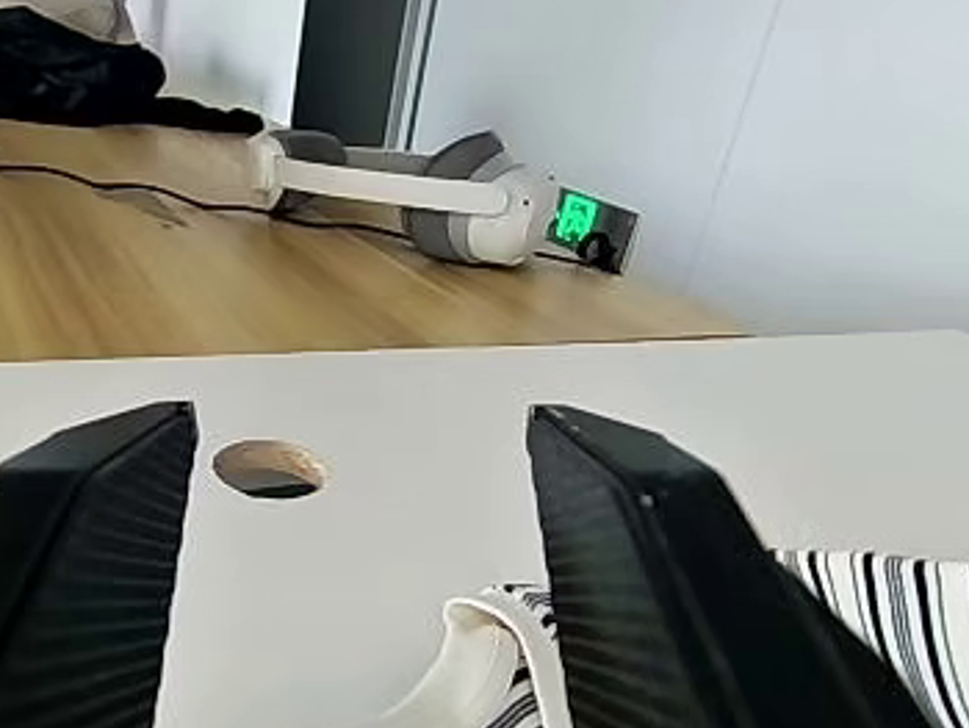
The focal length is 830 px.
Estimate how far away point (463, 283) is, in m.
0.73
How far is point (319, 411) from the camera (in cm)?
42.4
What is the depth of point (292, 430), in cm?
39.9
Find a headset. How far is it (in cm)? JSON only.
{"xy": [474, 203], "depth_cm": 75.1}
